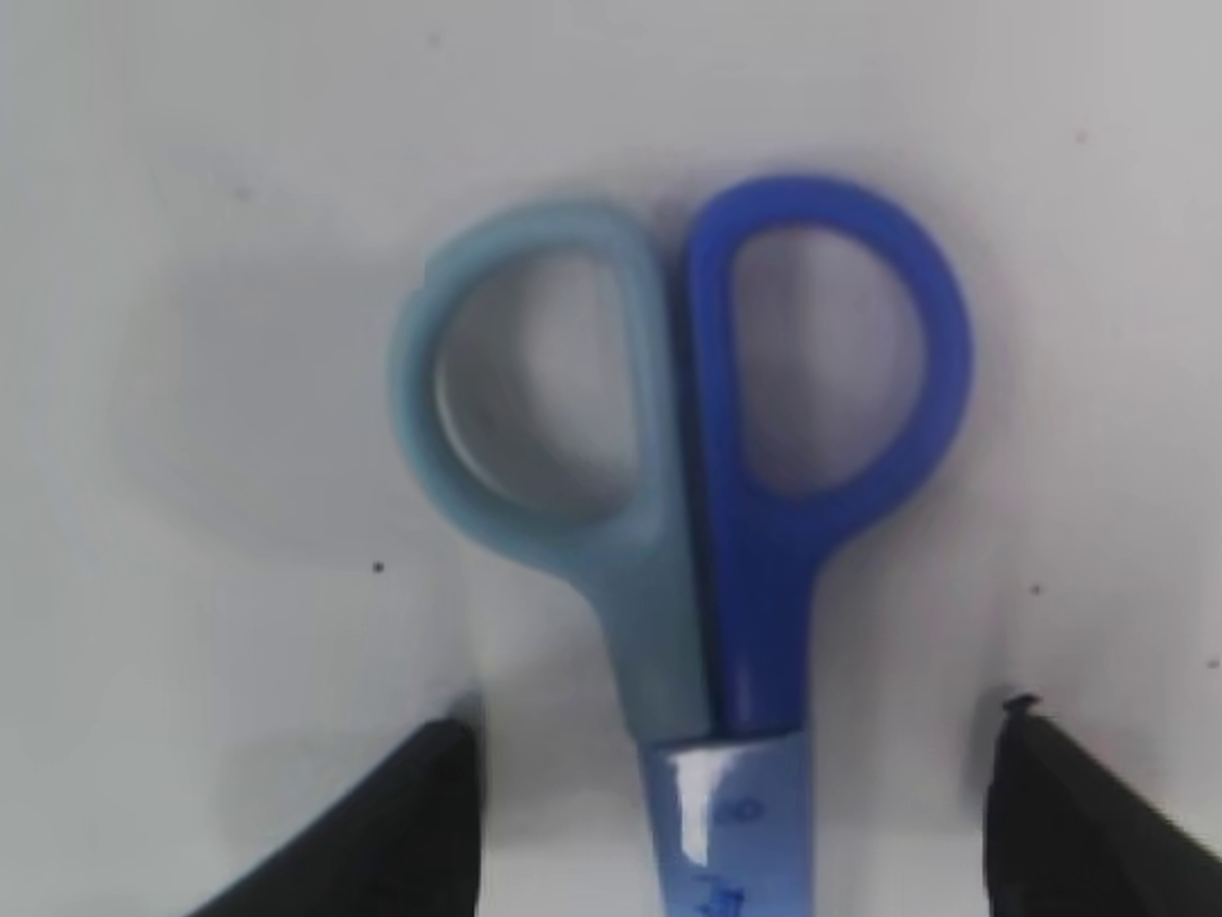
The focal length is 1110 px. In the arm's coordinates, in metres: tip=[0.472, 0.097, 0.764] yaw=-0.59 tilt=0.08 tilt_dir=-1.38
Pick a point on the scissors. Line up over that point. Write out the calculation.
Scissors: at (696, 577)
Where the gripper would land: (736, 798)
Offset right in the picture ≈ -0.004 m
Offset up in the picture ≈ 0.027 m
Picture right, in the arm's axes = (cos(yaw), sin(yaw)) = (cos(-0.59), sin(-0.59)) = (0.831, -0.556)
Picture up, in the arm's axes = (-sin(yaw), cos(yaw)) = (0.556, 0.831)
Move = offset right × picture right + offset up × picture up = -0.004 × (0.831, -0.556) + 0.027 × (0.556, 0.831) = (0.012, 0.025) m
New position = tip + move = (0.472, 0.097) + (0.012, 0.025) = (0.484, 0.122) m
Distance to move = √(0.012² + 0.025²) = 0.028 m
Lined up to begin with (within 0.02 m)? 0.028 ≥ 0.02, so no
